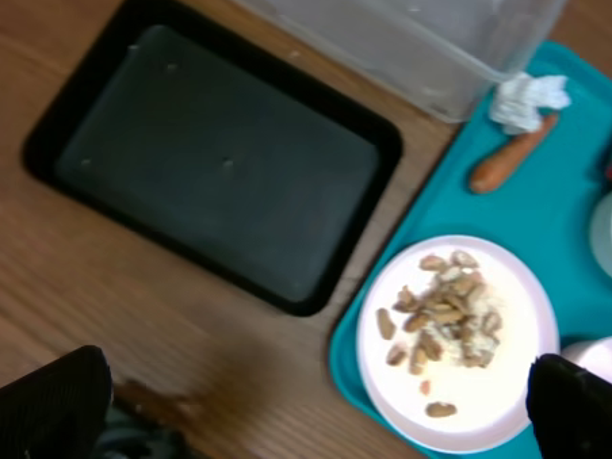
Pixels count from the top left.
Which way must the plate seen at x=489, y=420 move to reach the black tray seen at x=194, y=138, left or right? left
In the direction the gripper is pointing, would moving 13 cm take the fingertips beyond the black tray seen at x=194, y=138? no
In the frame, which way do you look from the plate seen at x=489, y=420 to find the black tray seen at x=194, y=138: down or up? up
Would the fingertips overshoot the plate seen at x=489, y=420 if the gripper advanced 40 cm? yes
